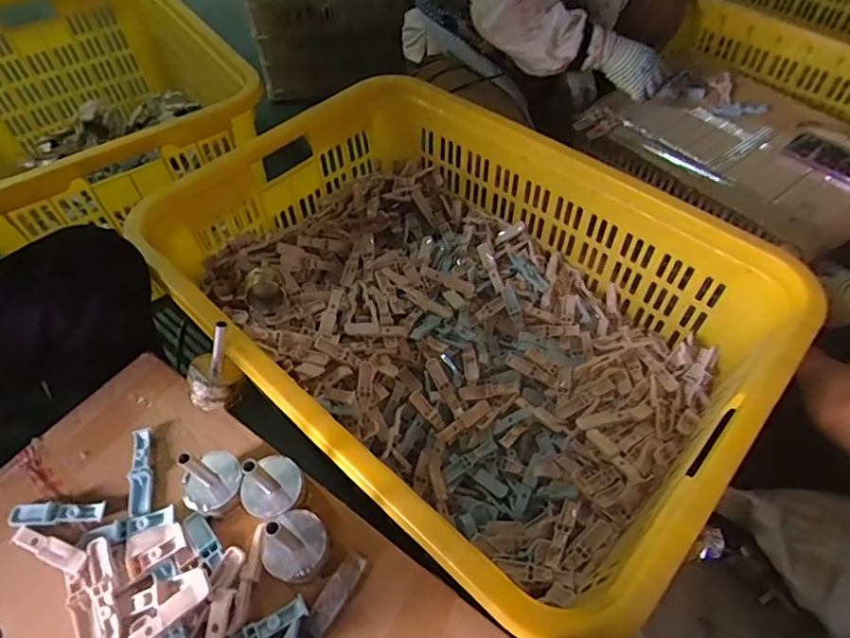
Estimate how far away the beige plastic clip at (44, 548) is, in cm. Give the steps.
Edge pixels: (15, 532), (83, 567)
Real size ~ 7.4 cm
Size in the image = sqrt((83 - 15)**2 + (567 - 532)**2) = 76 px
Focal length ~ 530 px
Distance from the camera = focal length * real size / size in the image = 530 * 7.4 / 76 = 51.6 cm
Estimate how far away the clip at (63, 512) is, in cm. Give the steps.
Edge pixels: (8, 515), (104, 511)
Real size ~ 9.7 cm
Size in the image = sqrt((104 - 8)**2 + (515 - 511)**2) = 96 px
Distance from the camera = focal length * real size / size in the image = 530 * 9.7 / 96 = 53.6 cm
